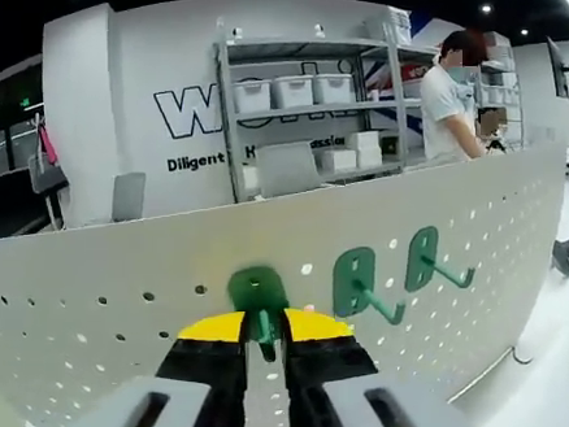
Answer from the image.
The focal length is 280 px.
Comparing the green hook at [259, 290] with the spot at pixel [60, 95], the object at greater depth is the spot at pixel [60, 95].
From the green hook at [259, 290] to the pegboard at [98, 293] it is 0.08 m.
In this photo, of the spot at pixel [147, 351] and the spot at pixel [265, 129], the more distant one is the spot at pixel [265, 129].
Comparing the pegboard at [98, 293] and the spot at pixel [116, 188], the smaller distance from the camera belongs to the pegboard at [98, 293].
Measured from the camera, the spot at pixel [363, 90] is 2.65 m away.
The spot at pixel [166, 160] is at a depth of 2.32 m.
